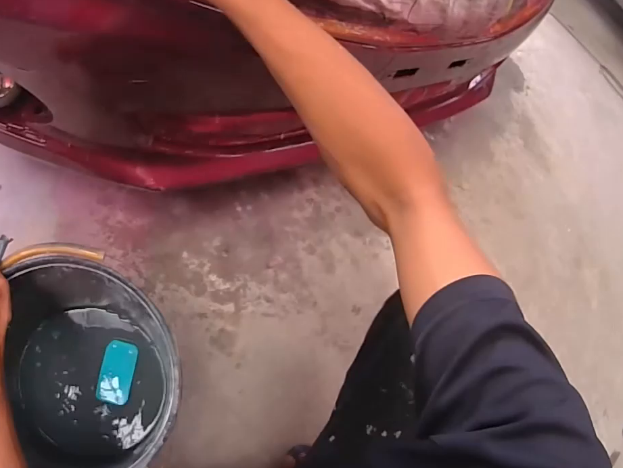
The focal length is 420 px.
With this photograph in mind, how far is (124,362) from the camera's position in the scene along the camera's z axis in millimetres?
636

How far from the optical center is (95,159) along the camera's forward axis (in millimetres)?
628

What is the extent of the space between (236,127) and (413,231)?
1.430 ft

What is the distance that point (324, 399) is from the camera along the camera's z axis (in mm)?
823

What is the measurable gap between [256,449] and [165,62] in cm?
72.6

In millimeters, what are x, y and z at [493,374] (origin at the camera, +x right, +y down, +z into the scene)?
(103, 76, 205)

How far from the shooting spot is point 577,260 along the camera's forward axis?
130.8cm

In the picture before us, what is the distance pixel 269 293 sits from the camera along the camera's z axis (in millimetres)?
884

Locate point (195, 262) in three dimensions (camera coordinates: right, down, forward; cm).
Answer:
(-24.4, 6.2, 85.7)

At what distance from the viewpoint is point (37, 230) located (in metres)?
0.771

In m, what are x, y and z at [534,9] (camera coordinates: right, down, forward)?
(0.498, -0.444, 0.693)

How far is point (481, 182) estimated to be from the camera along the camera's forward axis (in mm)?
1232

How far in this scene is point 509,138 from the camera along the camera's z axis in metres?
1.400

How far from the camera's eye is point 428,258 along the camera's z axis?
0.266 meters
